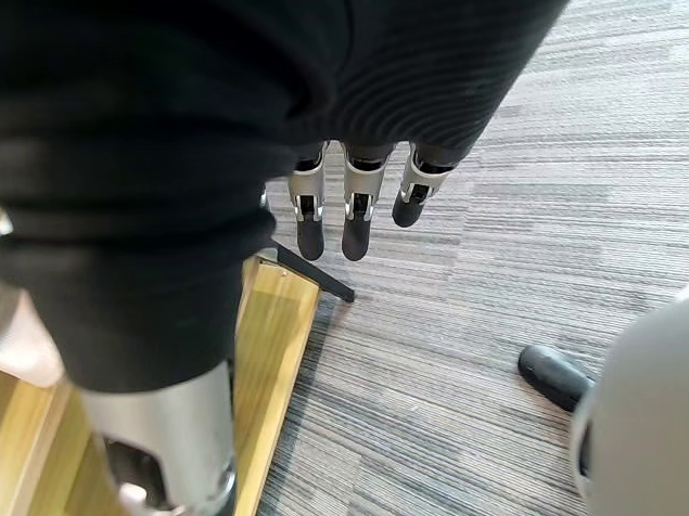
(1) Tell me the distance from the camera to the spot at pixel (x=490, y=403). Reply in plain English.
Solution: The estimated depth of the spot at pixel (x=490, y=403) from the camera is 50.8 cm.
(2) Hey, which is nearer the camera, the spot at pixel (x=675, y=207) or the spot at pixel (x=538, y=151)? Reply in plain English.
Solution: Out of the spot at pixel (x=675, y=207) and the spot at pixel (x=538, y=151), closest to the camera is the spot at pixel (x=675, y=207).
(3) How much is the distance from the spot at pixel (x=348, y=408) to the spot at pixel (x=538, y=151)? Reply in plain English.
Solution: As the crow flies, the spot at pixel (x=348, y=408) to the spot at pixel (x=538, y=151) is 57.6 cm.
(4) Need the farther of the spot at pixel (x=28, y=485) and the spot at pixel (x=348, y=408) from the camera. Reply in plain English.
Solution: Comparing the spot at pixel (x=348, y=408) and the spot at pixel (x=28, y=485), the more distant object is the spot at pixel (x=348, y=408).
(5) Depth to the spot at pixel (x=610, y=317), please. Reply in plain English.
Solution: Looking through the camera, the spot at pixel (x=610, y=317) is about 48.0 cm away.
